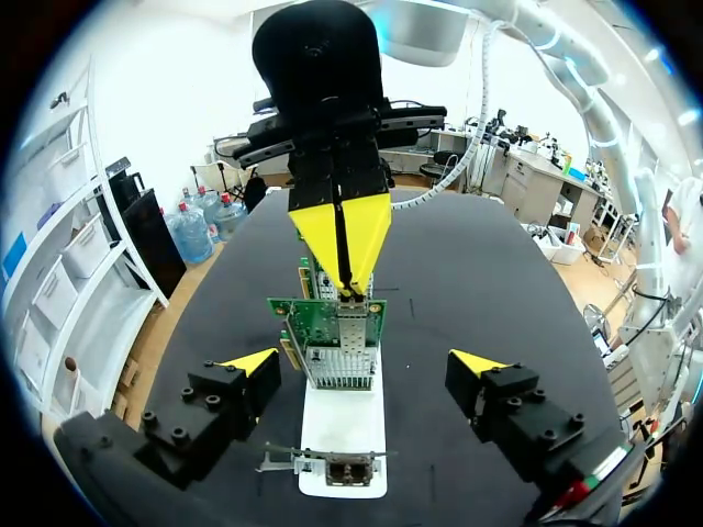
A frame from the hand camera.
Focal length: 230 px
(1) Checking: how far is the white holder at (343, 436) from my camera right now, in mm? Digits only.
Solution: 177
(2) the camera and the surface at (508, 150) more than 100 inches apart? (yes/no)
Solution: No
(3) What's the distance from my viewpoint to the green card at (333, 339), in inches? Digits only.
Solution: 5.6
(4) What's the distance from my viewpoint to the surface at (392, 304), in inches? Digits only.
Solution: 12.2
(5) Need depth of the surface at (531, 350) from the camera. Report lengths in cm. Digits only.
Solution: 24.3
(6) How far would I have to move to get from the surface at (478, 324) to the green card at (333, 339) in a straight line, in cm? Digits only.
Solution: 22.9
